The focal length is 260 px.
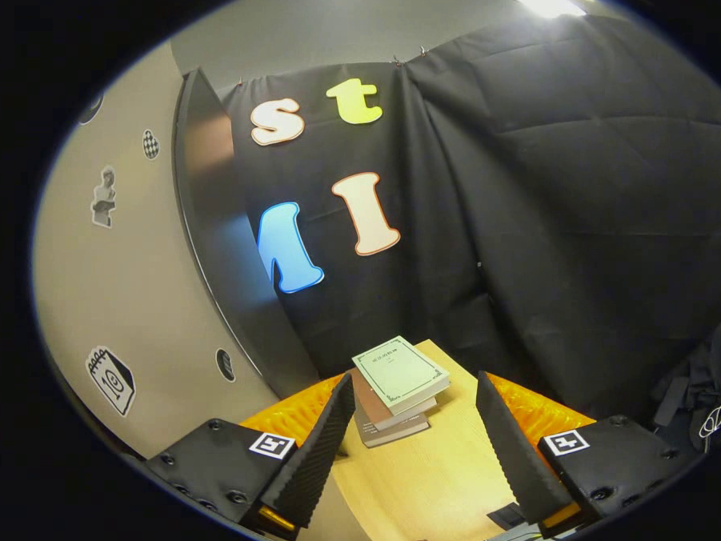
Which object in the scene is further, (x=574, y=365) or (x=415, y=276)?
(x=415, y=276)

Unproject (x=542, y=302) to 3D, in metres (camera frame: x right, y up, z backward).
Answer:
(0.541, -0.113, -0.627)

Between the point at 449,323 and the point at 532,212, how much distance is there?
0.558 m

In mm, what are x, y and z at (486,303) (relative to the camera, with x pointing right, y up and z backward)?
(459, -140, -850)

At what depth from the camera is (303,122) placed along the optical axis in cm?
79.4

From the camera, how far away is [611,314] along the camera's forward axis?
0.433m

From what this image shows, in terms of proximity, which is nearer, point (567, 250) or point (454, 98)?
point (567, 250)

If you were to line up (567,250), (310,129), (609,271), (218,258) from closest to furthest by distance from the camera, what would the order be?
1. (218,258)
2. (609,271)
3. (567,250)
4. (310,129)

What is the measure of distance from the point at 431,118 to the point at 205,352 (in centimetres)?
104.8

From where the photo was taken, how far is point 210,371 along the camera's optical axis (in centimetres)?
23.0

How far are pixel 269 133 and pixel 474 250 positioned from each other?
2.900 feet

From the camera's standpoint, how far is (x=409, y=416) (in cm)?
50.5

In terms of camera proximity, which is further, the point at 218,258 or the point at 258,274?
the point at 258,274

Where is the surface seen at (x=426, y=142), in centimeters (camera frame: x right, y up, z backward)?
(22.2, 54.8, -83.4)

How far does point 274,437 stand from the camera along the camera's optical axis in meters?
0.074

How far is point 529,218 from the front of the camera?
0.613 metres

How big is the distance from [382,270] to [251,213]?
0.495 m

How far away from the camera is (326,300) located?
84.8 centimetres

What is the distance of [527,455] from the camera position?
0.168 ft

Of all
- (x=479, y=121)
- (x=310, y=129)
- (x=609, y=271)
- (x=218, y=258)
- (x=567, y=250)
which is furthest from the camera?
(x=310, y=129)

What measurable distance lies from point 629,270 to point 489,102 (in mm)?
731

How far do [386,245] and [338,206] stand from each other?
0.225 m

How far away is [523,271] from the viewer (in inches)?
26.20
